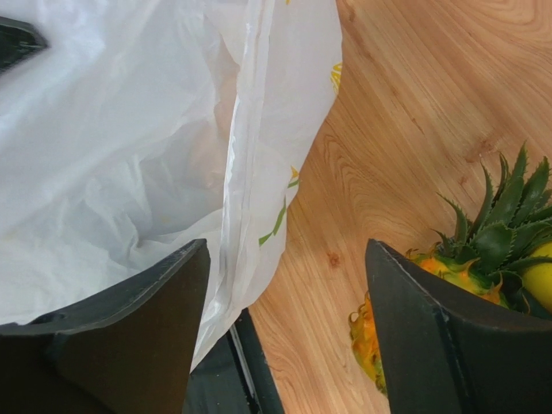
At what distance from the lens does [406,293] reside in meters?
0.097

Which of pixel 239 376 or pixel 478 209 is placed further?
pixel 239 376

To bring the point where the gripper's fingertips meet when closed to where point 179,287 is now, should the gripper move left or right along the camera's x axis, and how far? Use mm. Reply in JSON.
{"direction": "left", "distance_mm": 33}

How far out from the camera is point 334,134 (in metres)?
0.398

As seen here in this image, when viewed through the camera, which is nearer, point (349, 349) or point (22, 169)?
point (22, 169)

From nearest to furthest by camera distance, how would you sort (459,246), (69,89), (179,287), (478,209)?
(179,287), (69,89), (459,246), (478,209)

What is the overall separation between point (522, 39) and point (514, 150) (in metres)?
0.102

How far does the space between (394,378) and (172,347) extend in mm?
66

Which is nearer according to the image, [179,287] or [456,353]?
[456,353]

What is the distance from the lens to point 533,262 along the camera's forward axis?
0.234m

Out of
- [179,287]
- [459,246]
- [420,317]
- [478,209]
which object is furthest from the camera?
[478,209]

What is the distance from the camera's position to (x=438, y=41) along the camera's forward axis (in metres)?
0.357

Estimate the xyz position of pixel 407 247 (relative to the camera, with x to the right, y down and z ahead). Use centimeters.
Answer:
(12.2, 3.7, 33.9)

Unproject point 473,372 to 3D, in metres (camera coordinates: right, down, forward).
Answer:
(0.034, 0.028, 0.062)

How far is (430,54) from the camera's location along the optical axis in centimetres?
35.9

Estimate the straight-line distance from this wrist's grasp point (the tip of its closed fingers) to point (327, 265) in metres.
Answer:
0.236

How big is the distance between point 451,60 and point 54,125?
336 millimetres

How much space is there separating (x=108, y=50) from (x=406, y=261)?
0.620 feet

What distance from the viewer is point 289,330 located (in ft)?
1.264

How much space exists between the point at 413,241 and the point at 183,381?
271 mm

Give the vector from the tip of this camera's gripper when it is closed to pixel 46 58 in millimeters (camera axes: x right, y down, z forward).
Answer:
(-122, -94, 44)

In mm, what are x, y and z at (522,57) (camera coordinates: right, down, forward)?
(217, -131, 316)

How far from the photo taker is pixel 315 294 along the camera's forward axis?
37.8 centimetres

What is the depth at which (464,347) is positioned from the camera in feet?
0.213

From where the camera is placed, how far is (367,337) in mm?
243

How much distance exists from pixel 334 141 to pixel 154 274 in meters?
0.319

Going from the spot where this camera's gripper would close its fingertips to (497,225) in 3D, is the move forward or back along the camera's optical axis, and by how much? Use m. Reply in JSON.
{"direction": "forward", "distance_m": 0.078}
